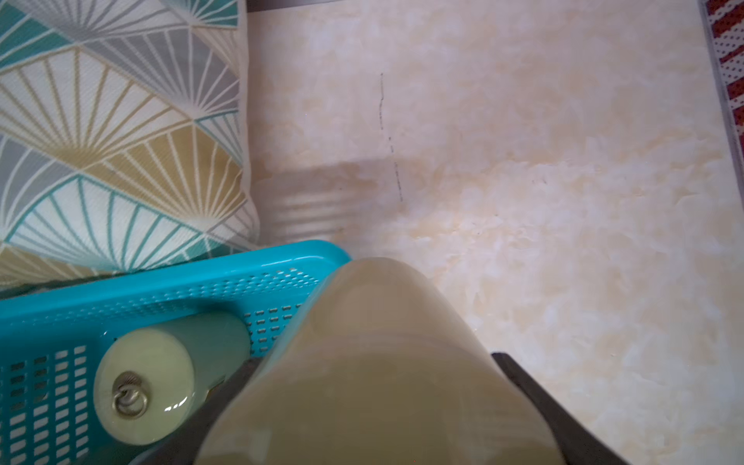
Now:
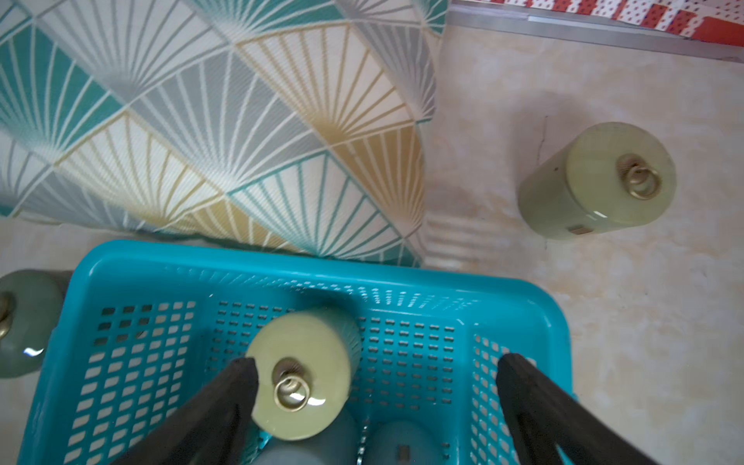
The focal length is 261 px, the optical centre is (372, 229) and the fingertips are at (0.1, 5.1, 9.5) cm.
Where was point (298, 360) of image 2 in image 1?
[134, 371]
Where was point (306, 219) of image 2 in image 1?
[83, 243]
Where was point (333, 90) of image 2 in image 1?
[72, 116]
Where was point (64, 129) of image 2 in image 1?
out of view
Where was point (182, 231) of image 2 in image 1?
[8, 286]
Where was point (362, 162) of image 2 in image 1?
[127, 175]
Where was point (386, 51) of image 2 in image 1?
[136, 62]
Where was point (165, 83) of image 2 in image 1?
out of view
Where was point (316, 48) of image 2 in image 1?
[41, 81]
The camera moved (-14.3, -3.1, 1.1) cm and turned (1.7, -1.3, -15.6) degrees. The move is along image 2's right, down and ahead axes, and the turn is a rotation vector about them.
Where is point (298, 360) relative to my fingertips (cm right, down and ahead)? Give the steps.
Match in image 1: (134, 371)
Lens distortion: small
Corrected for the turn = (134, 371) rotated by (-1.7, 1.3, 15.6) degrees = (112, 310)
Shift in x = 112 - 298 = -186 px
Pixels from centre = 112 - 372 = -260 px
Depth = (focal length * move right - pixels from centre * move ahead) / shift = (261 * (-14.3) - (-260) * 1.1) / (-186) = (-3732.3 - (-286)) / (-186) = -3446.3 / (-186) = 18.5 cm
Right of the camera: about -5.3 cm
Down from the camera: about 8.7 cm
From the fingertips = (right, down, depth) - fingertips = (-5.3, 8.7, 18.5) - (0.1, 5.1, 9.5) = (-5.4, 3.6, 9.0) cm
Between the fingers? no
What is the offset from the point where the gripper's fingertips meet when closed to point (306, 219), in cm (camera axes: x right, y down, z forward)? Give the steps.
Match in image 1: (83, 243)
Lens distortion: small
Corrected for the turn = (83, 243) rotated by (-1.7, 1.3, 15.6) degrees = (102, 175)
Shift in x = 102 - 306 = -204 px
Pixels from centre = 102 - 372 = -270 px
Depth = (focal length * move right - pixels from centre * move ahead) / shift = (261 * (-14.3) - (-270) * 1.1) / (-204) = (-3732.3 - (-297)) / (-204) = -3435.3 / (-204) = 16.8 cm
Right of the camera = (x - centre x) * depth / focal length = (306 - 372) * 16.8 / 261 = -4.2 cm
Down from the camera = (y - centre y) * depth / focal length = (219 - 229) * 16.8 / 261 = -0.6 cm
From the fingertips = (right, down, depth) - fingertips = (-4.2, -0.6, 16.8) - (0.1, 5.1, 9.5) = (-4.3, -5.7, 7.3) cm
Between the fingers? no
